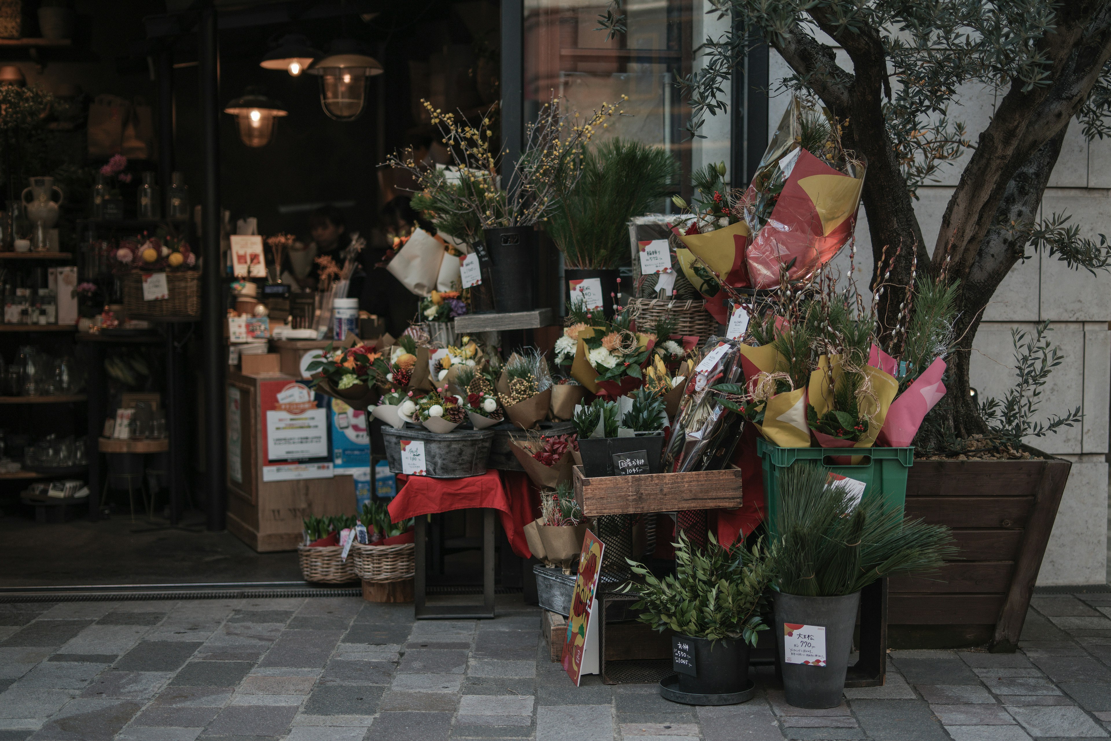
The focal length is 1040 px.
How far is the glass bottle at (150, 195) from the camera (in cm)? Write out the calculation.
Edges: (149, 171), (148, 219)
True size ≈ 30.0 cm
Size in pixels = √((149 - 148)² + (219 - 171)²) = 48 px
Distance from the camera = focal length · true size / size in pixels = 1040 · 30.0 / 48 = 650.0 cm
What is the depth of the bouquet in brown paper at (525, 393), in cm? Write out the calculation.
Edges: (527, 348), (527, 429)
True size ≈ 32.3 cm
Size in pixels = 429 - 348 = 81 px
Distance from the camera = focal length · true size / size in pixels = 1040 · 32.3 / 81 = 414.7 cm
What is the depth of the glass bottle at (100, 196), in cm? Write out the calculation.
Edges: (103, 174), (96, 219)
True size ≈ 27.9 cm
Size in pixels = √((103 - 96)² + (219 - 174)²) = 46 px
Distance from the camera = focal length · true size / size in pixels = 1040 · 27.9 / 46 = 630.8 cm
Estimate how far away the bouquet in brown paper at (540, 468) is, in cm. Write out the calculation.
Edges: (509, 446), (570, 446)
True size ≈ 23.2 cm
Size in pixels = 570 - 509 = 61 px
Distance from the camera = focal length · true size / size in pixels = 1040 · 23.2 / 61 = 395.5 cm
